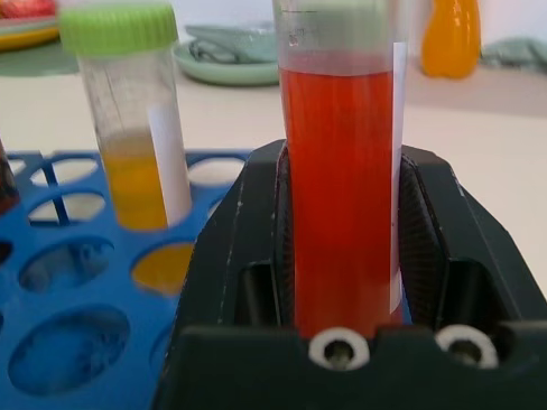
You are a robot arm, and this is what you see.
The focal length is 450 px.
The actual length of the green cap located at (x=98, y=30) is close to 32 mm.
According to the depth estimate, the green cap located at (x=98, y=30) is 121 mm from the camera.
